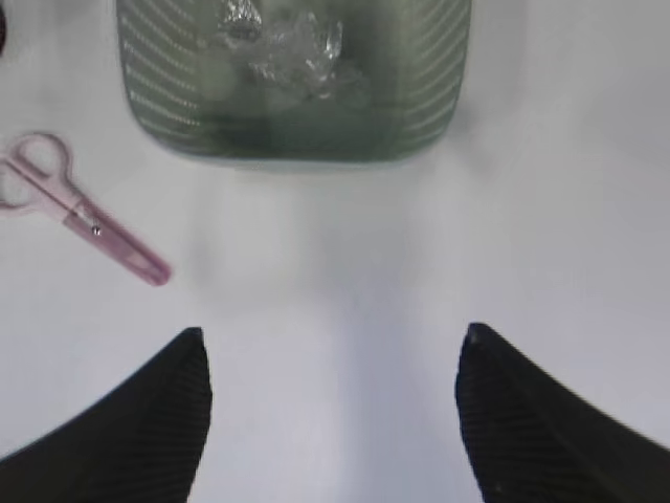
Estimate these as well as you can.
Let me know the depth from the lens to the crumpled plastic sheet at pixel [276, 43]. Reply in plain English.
31.1 centimeters or so.
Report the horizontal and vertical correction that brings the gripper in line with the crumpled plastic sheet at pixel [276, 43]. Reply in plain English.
2.9 centimeters left and 4.8 centimeters up in the tool frame.
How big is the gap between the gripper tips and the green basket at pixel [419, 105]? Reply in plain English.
Approximately 19.2 centimeters.
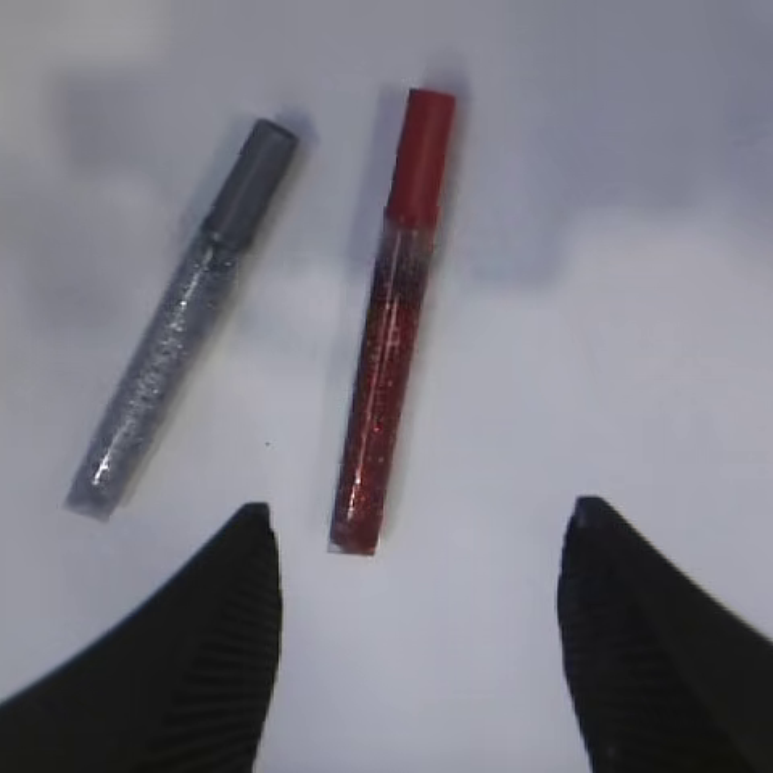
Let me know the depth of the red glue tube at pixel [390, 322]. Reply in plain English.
20.7 centimeters or so.
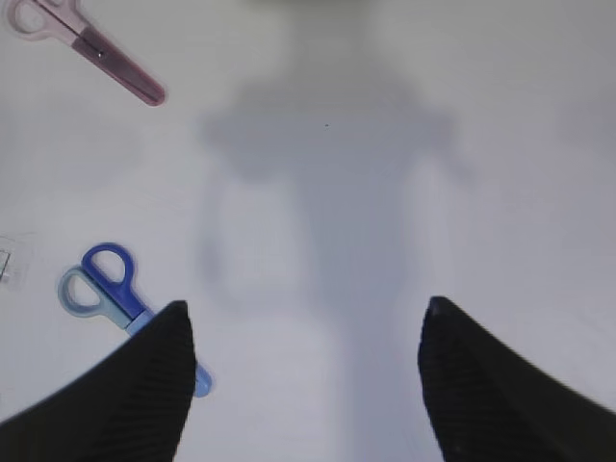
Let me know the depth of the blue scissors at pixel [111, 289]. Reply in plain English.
31.5 centimeters or so.
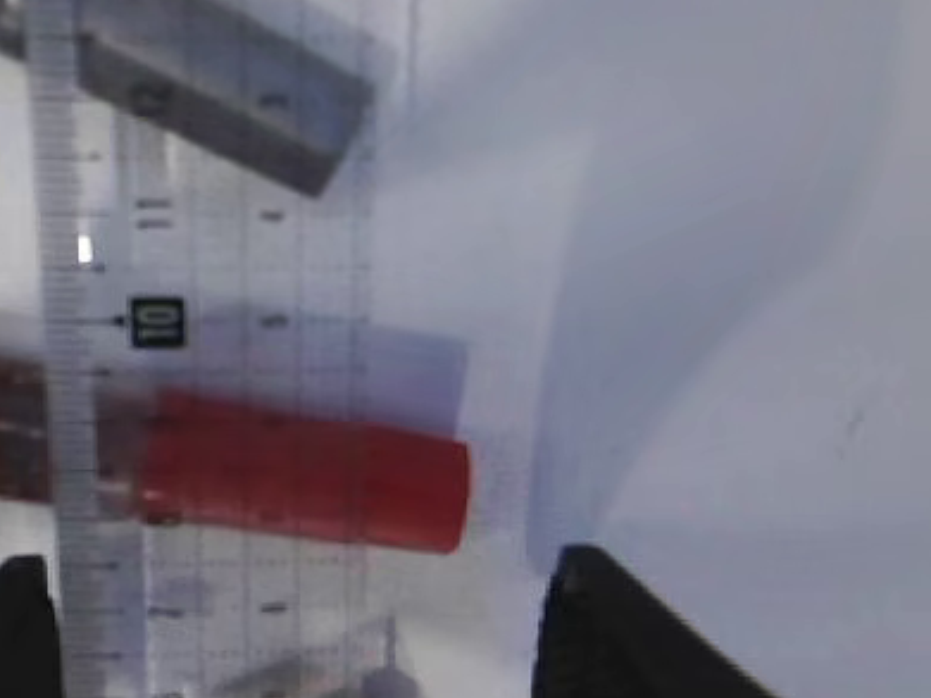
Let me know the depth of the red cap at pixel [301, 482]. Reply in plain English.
11.8 centimeters or so.
